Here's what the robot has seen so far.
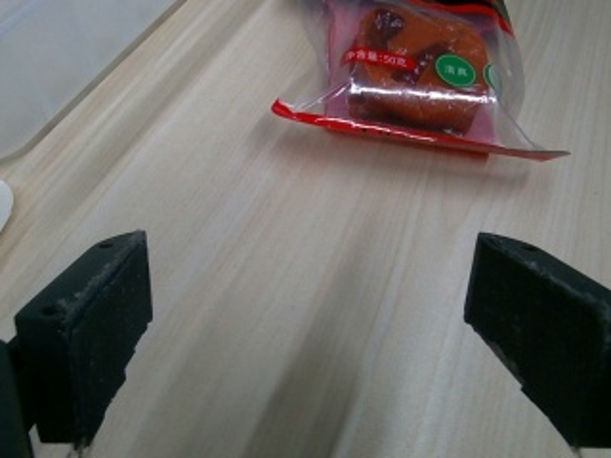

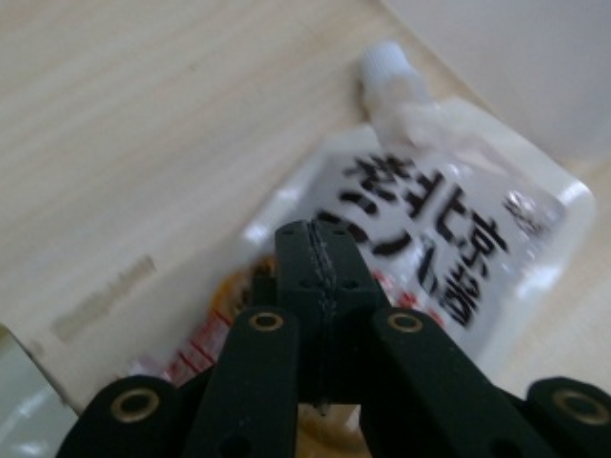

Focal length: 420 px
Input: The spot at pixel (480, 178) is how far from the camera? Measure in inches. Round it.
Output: 6
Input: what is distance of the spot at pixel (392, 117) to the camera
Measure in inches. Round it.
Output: 6
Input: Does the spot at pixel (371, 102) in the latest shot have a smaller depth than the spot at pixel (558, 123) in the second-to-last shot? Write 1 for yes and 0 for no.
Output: 1
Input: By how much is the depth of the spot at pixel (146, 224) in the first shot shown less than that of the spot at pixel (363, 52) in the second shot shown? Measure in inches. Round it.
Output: 1
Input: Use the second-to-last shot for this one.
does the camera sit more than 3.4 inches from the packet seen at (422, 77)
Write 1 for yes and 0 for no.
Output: 1
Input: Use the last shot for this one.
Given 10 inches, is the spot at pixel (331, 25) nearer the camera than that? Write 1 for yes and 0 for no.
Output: 1
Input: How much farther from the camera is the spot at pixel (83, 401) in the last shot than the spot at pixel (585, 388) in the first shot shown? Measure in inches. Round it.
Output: 2
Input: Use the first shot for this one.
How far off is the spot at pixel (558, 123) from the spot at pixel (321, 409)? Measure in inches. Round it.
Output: 7
